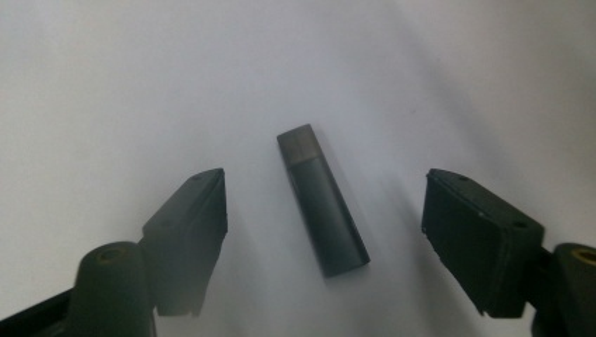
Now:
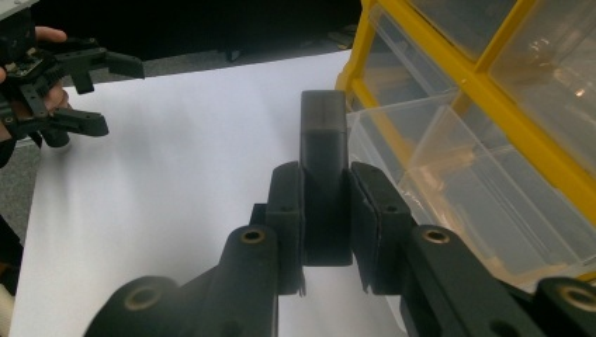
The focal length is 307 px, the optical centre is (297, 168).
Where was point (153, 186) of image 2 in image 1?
out of view
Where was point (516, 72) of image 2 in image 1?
out of view
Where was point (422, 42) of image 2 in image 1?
out of view
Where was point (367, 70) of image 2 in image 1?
out of view
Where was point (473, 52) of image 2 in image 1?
out of view
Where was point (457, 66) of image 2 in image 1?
out of view
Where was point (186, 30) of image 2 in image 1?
out of view
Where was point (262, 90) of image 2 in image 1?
out of view
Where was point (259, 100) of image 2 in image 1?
out of view
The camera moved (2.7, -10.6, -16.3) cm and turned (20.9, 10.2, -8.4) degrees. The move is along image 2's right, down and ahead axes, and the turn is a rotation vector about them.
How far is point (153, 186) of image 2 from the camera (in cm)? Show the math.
In image 1: out of view, so can't triangulate
Estimated depth ≈ 36.9 cm
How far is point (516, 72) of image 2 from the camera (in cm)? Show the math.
In image 1: out of view, so can't triangulate
Estimated depth ≈ 17.5 cm
